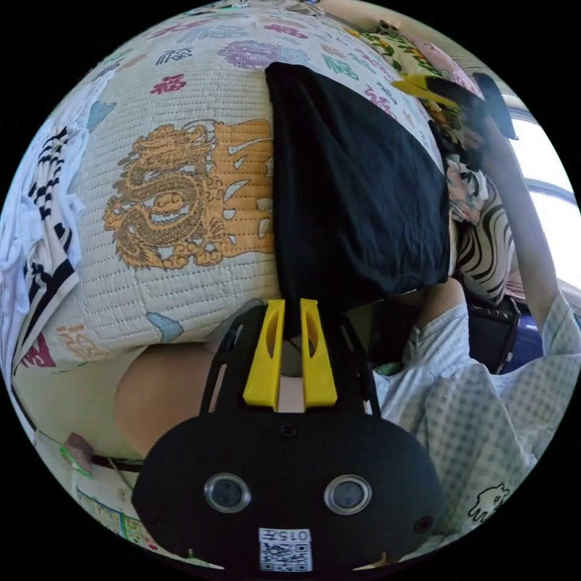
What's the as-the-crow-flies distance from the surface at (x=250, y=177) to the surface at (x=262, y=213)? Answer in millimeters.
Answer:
46
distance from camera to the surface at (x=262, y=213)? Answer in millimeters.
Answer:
175
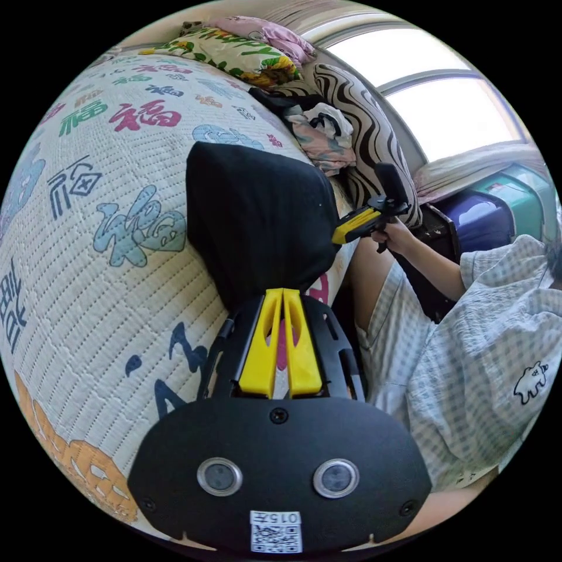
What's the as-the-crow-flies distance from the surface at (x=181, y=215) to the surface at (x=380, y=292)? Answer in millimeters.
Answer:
490
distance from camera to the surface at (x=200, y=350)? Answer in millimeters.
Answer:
141
